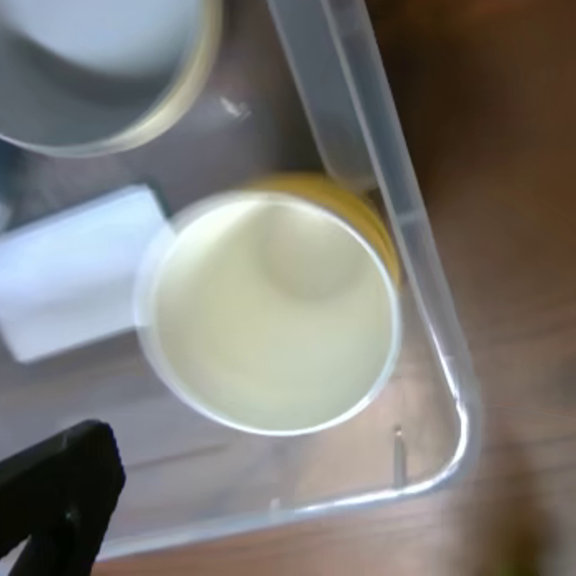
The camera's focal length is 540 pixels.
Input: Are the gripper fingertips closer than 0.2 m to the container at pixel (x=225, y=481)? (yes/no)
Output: no
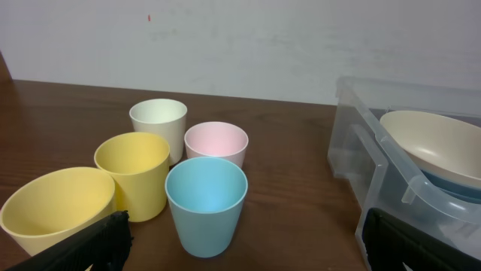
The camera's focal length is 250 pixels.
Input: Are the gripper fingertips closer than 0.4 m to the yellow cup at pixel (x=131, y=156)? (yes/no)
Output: yes
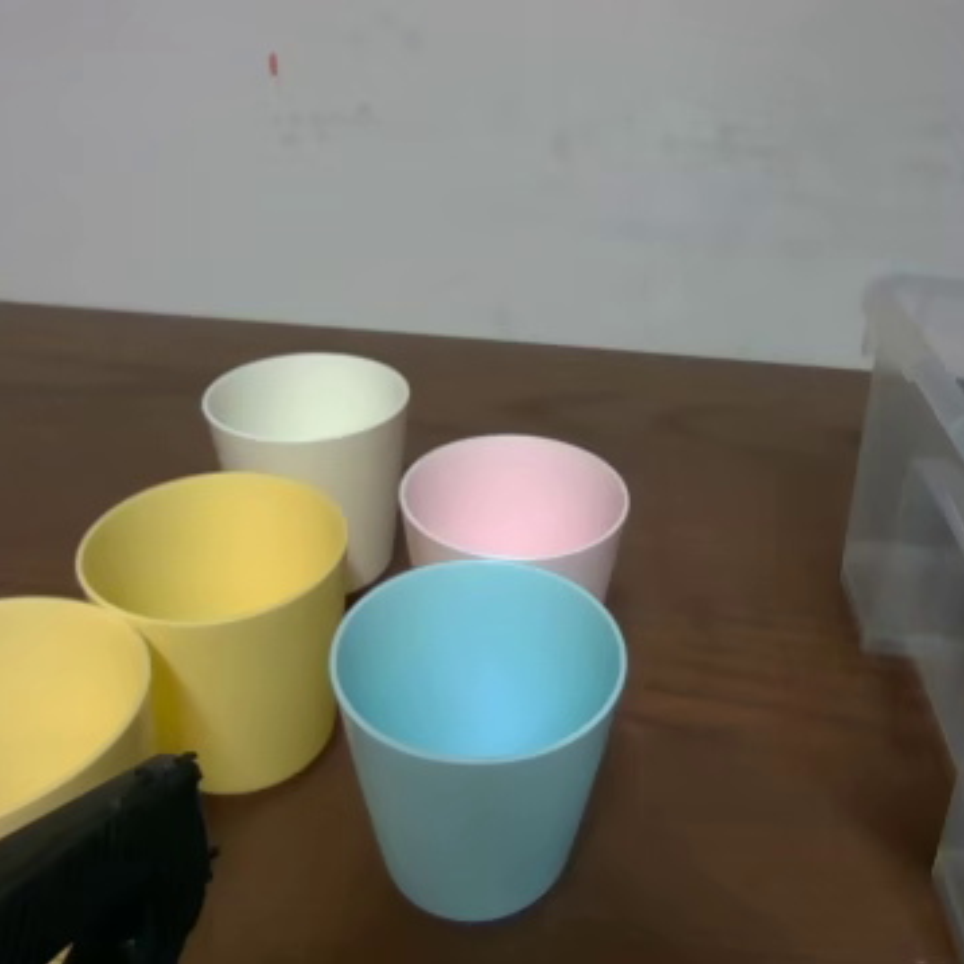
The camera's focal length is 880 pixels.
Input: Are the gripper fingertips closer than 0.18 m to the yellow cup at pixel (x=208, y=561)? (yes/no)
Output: no
